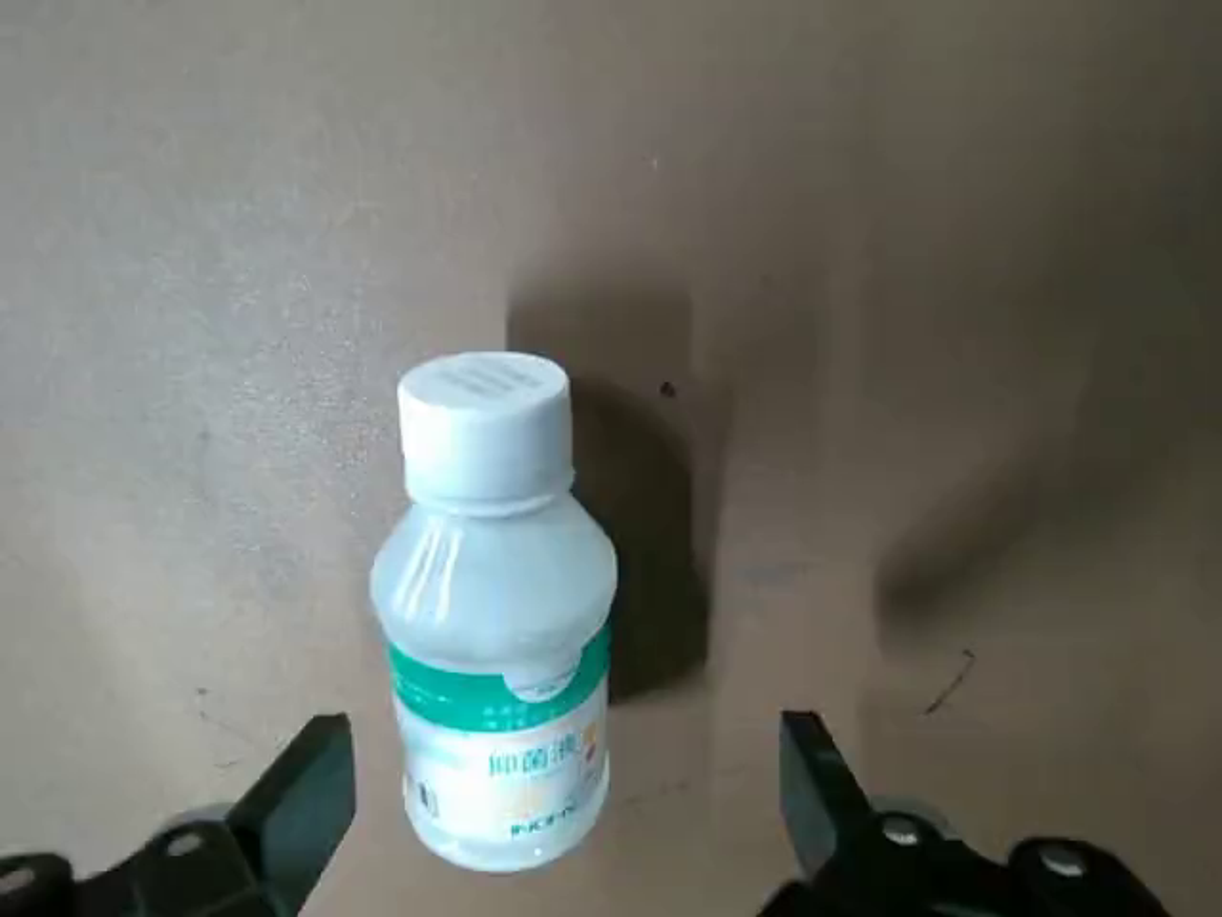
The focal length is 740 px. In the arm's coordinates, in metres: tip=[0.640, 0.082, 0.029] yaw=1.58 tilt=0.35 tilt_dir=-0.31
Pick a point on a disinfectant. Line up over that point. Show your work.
Disinfectant: at (493, 574)
Going straight down, the gripper lands at: (572, 720)
Offset right in the image ≈ -0.010 m
Offset up in the image ≈ 0.046 m
Image right, in the arm's axes = (cos(yaw), sin(yaw)) = (cos(1.58), sin(1.58)) = (-0.009, 1.000)
Image up, in the arm's axes = (-sin(yaw), cos(yaw)) = (-1.000, -0.009)
Move = offset right · image right + offset up · image up = -0.010 · (-0.009, 1.000) + 0.046 · (-1.000, -0.009) = (-0.046, -0.010) m
Goal = tip + move = (0.640, 0.082) + (-0.046, -0.010) = (0.594, 0.072) m
Distance to move = √((-0.046)² + (-0.010)²) = 0.047 m
Already lined up (within 0.02 m)? 0.047 ≥ 0.02, so no
